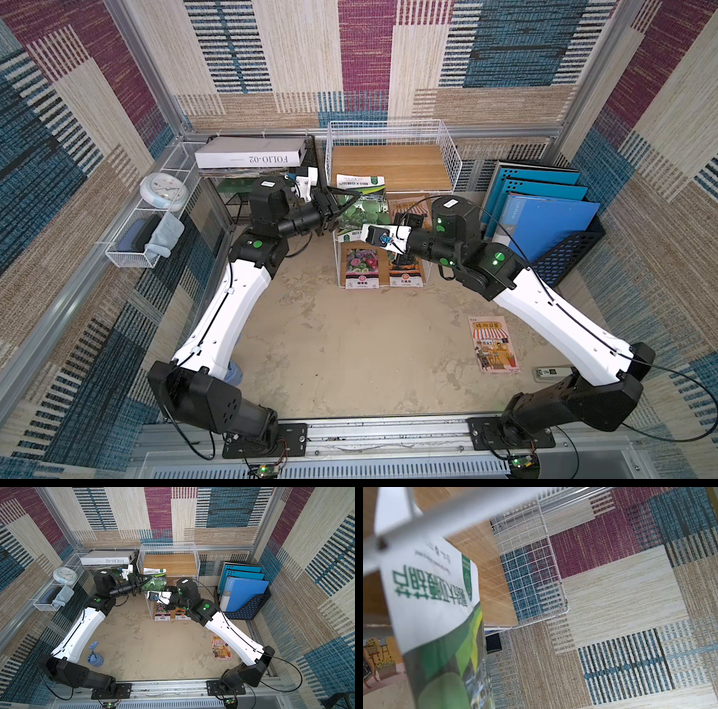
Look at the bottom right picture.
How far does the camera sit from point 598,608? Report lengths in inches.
29.7
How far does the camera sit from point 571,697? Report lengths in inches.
28.8
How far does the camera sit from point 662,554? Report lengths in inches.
29.6
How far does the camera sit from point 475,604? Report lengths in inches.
5.6
